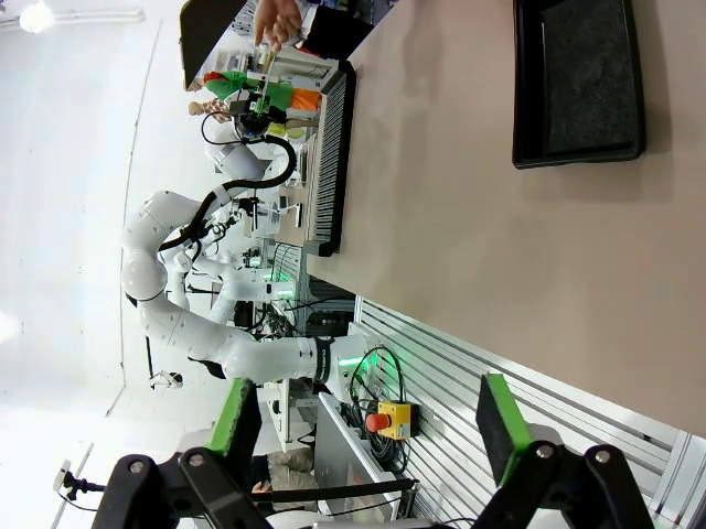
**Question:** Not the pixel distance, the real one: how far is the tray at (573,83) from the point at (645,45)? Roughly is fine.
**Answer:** 3 in.

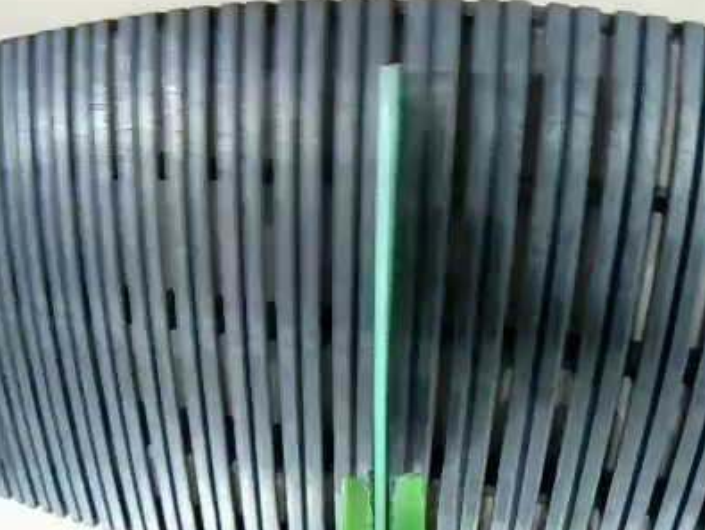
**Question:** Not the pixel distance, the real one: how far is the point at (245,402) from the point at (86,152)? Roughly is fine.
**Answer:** 3 in.

